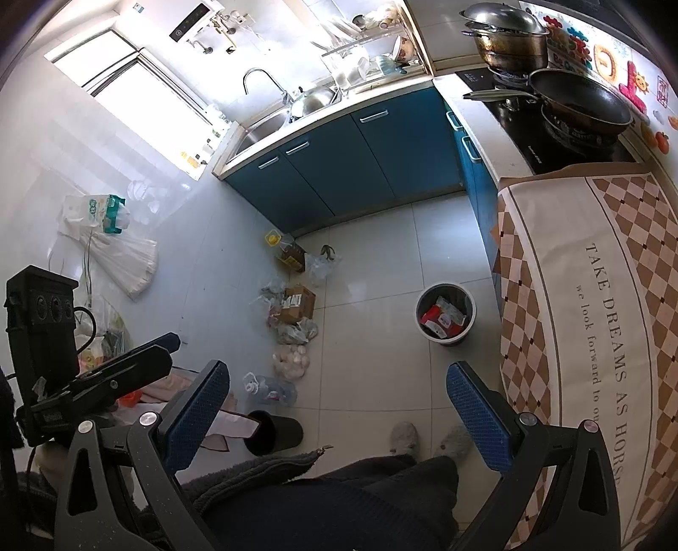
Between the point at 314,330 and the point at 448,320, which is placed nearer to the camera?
the point at 448,320

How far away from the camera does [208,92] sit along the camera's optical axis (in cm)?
120.5

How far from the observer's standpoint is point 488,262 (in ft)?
3.618

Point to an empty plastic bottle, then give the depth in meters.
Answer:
(271,389), 1.186 meters

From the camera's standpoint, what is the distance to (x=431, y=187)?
140.0cm

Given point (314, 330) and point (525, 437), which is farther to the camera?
point (314, 330)

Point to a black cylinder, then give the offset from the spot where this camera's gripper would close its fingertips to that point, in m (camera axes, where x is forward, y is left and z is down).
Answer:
(276, 432), offset (0.913, 0.293, 0.657)

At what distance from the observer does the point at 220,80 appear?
113.7 centimetres

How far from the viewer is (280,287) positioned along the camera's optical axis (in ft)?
5.010

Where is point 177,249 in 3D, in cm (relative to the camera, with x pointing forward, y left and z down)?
(105.1, 75.9, -15.8)

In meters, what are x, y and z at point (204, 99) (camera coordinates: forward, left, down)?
(1.243, 0.902, -1.224)

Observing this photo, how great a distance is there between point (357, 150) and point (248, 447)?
158.1 cm

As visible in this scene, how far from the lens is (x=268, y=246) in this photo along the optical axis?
1.629 m

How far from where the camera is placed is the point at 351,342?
1.358 m

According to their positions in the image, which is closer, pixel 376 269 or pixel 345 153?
pixel 345 153

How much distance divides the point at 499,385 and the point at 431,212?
1.026 m

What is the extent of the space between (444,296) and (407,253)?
0.429 meters

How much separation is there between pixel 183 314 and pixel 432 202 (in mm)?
1492

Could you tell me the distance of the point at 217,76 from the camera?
1106mm
